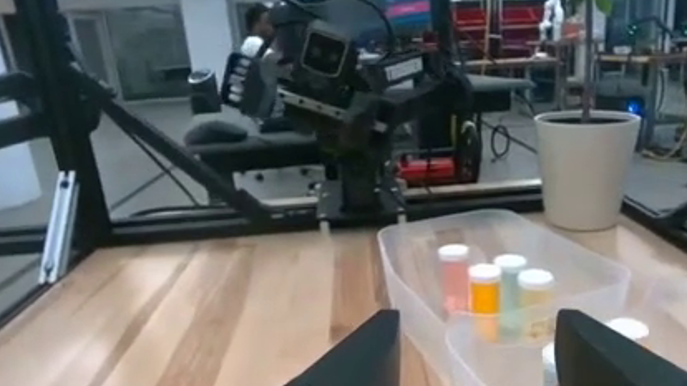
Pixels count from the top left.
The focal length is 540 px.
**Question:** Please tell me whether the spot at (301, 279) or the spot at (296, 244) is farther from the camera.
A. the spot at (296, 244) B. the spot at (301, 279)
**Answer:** A.

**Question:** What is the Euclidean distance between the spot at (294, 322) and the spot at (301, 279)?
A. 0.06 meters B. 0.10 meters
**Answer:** B.

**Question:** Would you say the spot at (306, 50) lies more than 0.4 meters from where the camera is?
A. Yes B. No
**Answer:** A.

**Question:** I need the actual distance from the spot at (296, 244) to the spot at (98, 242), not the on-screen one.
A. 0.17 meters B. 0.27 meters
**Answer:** B.

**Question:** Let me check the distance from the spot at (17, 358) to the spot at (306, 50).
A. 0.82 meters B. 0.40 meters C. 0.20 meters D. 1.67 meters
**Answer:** B.

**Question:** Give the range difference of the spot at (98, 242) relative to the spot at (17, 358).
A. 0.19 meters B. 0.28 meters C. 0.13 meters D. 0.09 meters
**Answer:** B.

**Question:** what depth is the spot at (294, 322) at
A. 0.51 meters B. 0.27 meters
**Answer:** A.

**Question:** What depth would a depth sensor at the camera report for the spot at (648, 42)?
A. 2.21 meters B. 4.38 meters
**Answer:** B.

